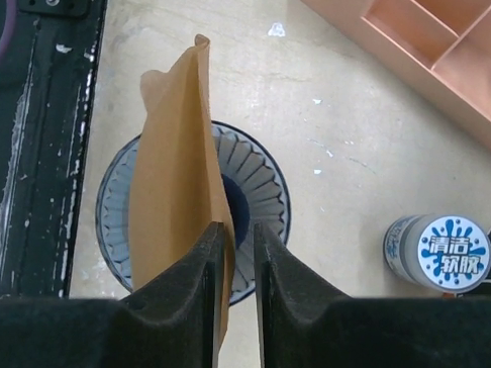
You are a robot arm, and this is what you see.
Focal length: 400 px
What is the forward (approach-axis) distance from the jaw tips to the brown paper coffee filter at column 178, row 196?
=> About 0.012 meters, forward only.
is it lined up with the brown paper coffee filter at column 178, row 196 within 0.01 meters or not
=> Nope.
